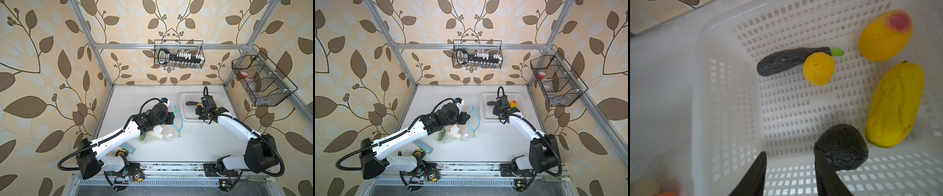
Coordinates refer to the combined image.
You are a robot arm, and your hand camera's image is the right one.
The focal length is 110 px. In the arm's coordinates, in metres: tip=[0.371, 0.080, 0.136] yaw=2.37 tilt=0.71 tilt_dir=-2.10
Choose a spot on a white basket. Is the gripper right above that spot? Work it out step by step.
White basket: at (724, 94)
Going straight down, the gripper lands at: (802, 137)
Offset right in the image ≈ -0.116 m
Offset up in the image ≈ 0.067 m
Image right, in the arm's axes = (cos(yaw), sin(yaw)) = (cos(2.37), sin(2.37)) = (-0.717, 0.697)
Image up, in the arm's axes = (-sin(yaw), cos(yaw)) = (-0.697, -0.717)
Move = offset right × image right + offset up × image up = -0.116 × (-0.717, 0.697) + 0.067 × (-0.697, -0.717) = (0.036, -0.129) m
Goal = tip + move = (0.371, 0.080) + (0.036, -0.129) = (0.407, -0.049) m
Distance to move = √(0.036² + (-0.129)²) = 0.134 m
Lined up (within 0.02 m)? 0.134 ≥ 0.02, so no
